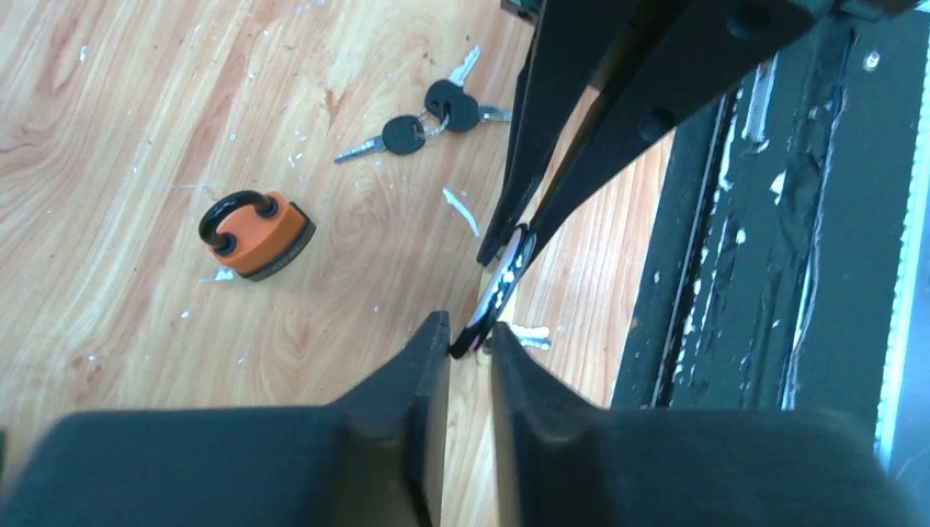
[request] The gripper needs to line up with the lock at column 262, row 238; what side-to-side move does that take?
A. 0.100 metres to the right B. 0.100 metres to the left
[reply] B. 0.100 metres to the left
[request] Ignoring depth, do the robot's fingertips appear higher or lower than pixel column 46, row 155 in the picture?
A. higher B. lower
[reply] B. lower
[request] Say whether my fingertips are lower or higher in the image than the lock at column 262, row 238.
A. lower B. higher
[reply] A. lower
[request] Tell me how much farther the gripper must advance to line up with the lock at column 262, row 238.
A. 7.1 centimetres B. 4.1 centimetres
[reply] A. 7.1 centimetres
